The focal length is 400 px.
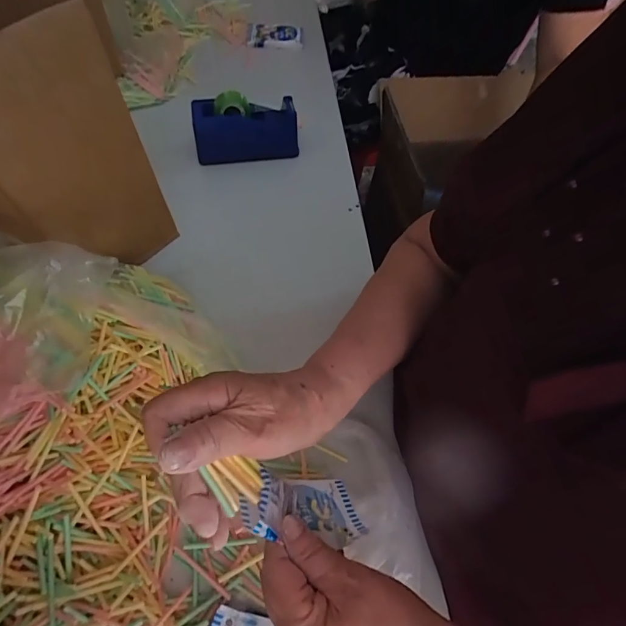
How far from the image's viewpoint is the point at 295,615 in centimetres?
22.3

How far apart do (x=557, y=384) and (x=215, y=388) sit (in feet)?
0.603

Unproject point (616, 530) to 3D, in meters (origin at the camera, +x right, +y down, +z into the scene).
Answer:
(0.140, 0.102, 0.198)

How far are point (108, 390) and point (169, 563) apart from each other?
0.161m

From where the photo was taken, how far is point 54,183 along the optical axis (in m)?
0.338

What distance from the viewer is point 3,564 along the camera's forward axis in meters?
0.275

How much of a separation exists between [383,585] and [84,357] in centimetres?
30.7

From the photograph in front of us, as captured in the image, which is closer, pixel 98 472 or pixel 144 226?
pixel 98 472

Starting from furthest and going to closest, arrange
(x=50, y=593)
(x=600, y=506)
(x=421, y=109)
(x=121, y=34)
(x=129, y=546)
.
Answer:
(x=421, y=109)
(x=121, y=34)
(x=129, y=546)
(x=50, y=593)
(x=600, y=506)

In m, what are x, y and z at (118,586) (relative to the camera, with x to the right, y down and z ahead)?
(-0.154, 0.214, 0.302)

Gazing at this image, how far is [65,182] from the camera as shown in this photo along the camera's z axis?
34.3 centimetres

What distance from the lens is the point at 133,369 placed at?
1.233ft

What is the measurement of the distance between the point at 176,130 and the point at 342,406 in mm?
535

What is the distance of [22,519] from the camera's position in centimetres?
28.7

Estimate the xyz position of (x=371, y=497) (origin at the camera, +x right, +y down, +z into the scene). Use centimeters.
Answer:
(4.9, 16.2, 35.5)

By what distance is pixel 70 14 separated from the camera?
265 millimetres

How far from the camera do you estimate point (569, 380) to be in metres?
0.211

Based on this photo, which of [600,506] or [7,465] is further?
[7,465]

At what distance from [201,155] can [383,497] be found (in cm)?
49.7

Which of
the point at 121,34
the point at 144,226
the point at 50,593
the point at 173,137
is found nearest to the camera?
the point at 50,593

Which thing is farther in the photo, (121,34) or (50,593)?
(121,34)

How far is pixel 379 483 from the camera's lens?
1.160ft

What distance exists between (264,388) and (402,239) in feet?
0.809
